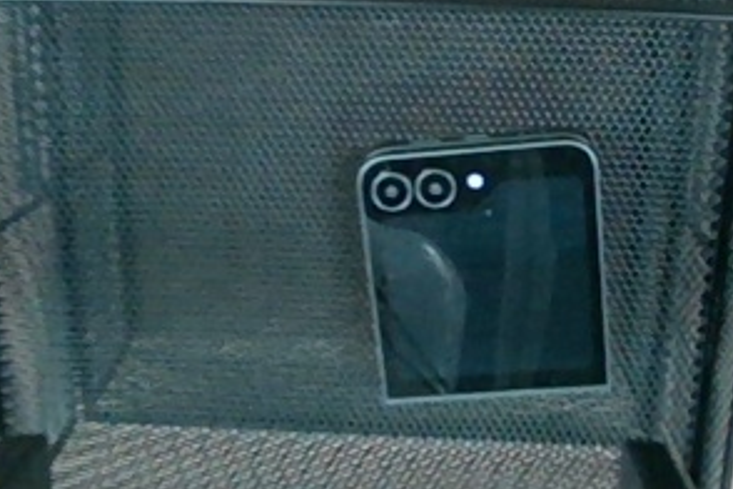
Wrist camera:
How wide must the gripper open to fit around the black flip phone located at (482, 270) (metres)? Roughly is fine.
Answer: 0.07 metres
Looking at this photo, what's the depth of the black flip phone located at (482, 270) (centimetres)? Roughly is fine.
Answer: 29 centimetres
